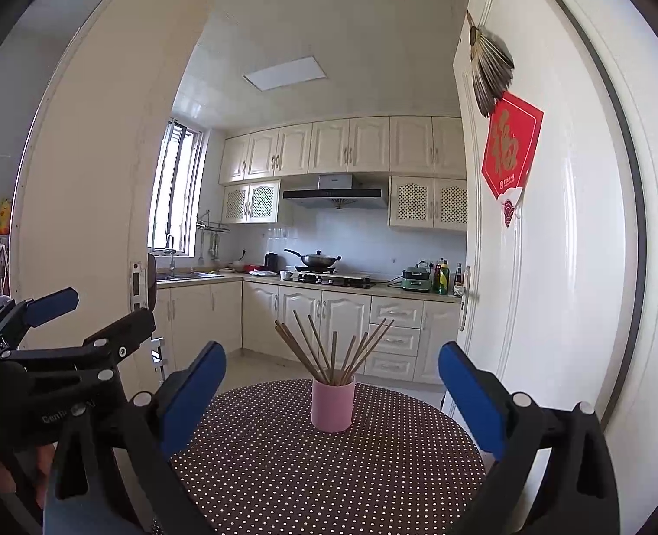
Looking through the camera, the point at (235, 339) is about 2.3 meters away.
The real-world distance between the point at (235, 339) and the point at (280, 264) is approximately 0.9 meters.
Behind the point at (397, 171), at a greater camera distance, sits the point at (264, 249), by 0.8 meters.
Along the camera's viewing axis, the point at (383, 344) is 2.0 meters out.
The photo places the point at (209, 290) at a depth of 2.0 meters.
